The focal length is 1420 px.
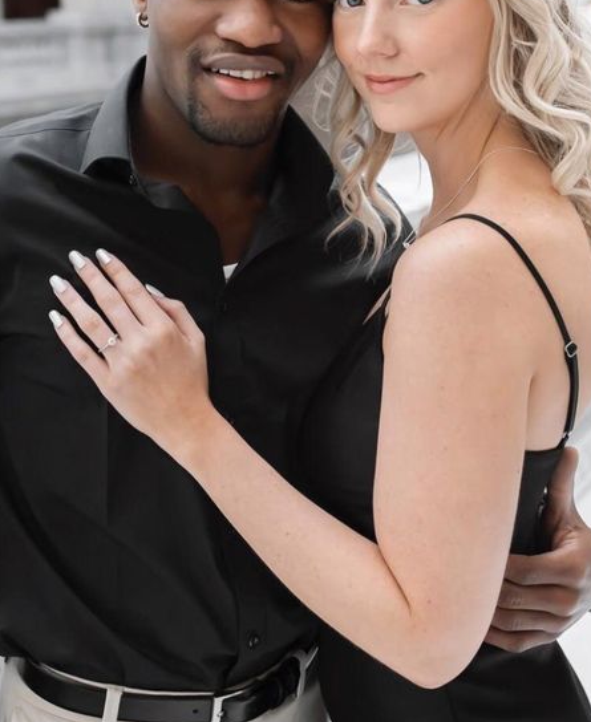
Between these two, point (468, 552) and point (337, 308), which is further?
point (337, 308)

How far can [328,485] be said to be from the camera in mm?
1756

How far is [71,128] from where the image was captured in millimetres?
1770

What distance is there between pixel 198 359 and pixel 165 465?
0.68 ft

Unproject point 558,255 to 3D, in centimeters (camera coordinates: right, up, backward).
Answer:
(29, 12, -159)

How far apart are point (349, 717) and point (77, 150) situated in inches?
31.9

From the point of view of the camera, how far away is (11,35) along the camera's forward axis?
15.0m

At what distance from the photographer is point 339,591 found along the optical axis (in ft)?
5.16

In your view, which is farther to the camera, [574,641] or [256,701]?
[574,641]

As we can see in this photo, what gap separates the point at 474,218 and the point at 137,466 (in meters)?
0.53

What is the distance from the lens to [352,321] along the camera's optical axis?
6.03 feet

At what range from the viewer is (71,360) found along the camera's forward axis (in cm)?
174

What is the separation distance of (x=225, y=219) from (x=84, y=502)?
16.1 inches

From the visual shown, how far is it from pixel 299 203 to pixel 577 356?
16.8 inches

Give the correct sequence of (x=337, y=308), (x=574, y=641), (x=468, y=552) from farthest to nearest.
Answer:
1. (x=574, y=641)
2. (x=337, y=308)
3. (x=468, y=552)

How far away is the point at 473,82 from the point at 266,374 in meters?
0.44

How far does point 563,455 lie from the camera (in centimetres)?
179

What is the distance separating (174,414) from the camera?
5.23 ft

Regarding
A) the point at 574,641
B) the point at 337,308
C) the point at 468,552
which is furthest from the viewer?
the point at 574,641

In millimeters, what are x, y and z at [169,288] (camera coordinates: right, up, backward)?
(-155, 89, -1740)

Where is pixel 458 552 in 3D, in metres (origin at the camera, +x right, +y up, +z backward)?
(0.17, -0.20, -1.53)

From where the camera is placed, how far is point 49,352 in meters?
1.74
